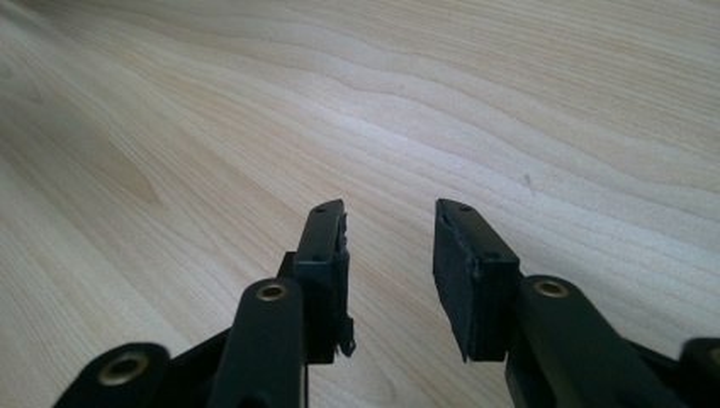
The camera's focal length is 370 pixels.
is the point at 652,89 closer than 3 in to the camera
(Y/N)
N.

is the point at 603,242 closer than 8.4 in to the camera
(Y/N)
Y.

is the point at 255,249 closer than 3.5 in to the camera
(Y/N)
N.

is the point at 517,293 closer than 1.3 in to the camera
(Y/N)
N.

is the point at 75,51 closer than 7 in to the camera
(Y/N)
N.

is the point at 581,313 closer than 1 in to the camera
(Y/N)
N.

